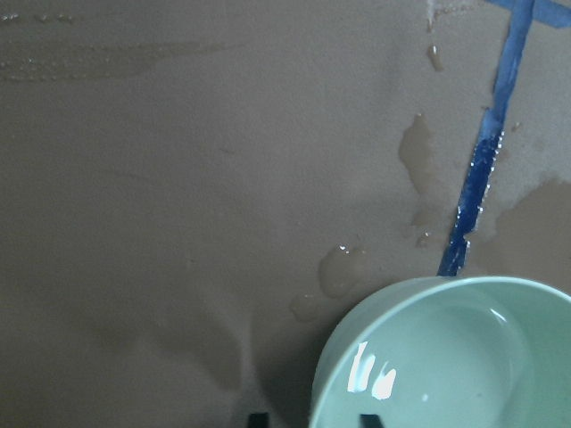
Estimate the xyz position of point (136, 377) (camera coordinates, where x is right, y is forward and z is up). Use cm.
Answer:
(-6.0, 16.8, -6.5)

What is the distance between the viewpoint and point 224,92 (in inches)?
6.36

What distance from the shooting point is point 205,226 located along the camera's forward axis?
6.53 inches

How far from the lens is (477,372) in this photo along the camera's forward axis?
182mm

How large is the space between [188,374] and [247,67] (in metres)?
0.126

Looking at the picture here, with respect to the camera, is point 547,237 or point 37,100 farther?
point 547,237

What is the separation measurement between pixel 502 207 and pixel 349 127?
7.7cm

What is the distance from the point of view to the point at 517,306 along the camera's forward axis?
6.29 inches

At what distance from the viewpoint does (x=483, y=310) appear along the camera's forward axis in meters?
0.175

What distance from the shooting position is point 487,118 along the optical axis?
176 mm

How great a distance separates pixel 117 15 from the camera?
0.154 metres

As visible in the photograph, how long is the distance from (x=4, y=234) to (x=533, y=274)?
221mm

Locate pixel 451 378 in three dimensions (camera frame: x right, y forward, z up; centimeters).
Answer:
(7.2, 18.1, -7.1)

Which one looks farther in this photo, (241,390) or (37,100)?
(241,390)

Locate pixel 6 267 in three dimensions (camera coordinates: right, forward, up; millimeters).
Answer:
(-107, 158, -20)

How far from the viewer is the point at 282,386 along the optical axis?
0.579 feet

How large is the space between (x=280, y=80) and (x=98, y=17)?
0.233ft

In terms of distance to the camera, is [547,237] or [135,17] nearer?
[135,17]

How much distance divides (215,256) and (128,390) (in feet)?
0.214

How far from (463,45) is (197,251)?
13.9 cm

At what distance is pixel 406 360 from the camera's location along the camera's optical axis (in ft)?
0.584
